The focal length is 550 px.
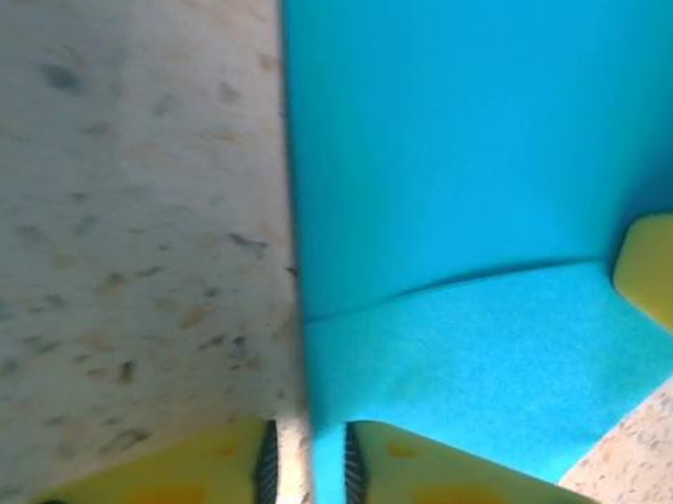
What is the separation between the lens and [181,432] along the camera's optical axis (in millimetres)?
88

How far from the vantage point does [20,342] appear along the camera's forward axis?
0.07m

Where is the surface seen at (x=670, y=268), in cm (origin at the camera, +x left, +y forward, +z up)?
(-6.0, 10.3, -0.3)

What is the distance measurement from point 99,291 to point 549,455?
0.395ft

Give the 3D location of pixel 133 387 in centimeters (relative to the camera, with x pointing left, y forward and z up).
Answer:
(3.1, 8.2, -2.1)

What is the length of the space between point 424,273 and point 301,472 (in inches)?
1.75

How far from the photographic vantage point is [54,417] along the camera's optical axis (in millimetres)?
77

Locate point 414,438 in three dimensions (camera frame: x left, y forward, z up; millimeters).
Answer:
(-11, 82, -27)

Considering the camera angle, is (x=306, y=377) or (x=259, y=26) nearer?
(x=259, y=26)

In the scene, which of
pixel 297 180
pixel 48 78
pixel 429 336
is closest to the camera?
pixel 48 78

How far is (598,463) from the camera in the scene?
16.3 cm

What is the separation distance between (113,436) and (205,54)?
0.06m

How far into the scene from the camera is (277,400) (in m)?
0.10

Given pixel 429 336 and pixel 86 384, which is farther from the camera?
pixel 429 336

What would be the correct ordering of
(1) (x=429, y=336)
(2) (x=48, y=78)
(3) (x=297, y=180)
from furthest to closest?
1. (1) (x=429, y=336)
2. (3) (x=297, y=180)
3. (2) (x=48, y=78)

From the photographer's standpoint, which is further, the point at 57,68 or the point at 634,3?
the point at 634,3

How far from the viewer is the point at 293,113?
0.08 meters

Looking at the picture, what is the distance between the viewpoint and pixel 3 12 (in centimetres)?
5.9

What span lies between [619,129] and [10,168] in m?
0.11

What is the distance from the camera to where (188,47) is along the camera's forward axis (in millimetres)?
70

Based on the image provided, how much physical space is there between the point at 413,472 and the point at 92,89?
63 mm

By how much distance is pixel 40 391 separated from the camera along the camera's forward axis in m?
0.07
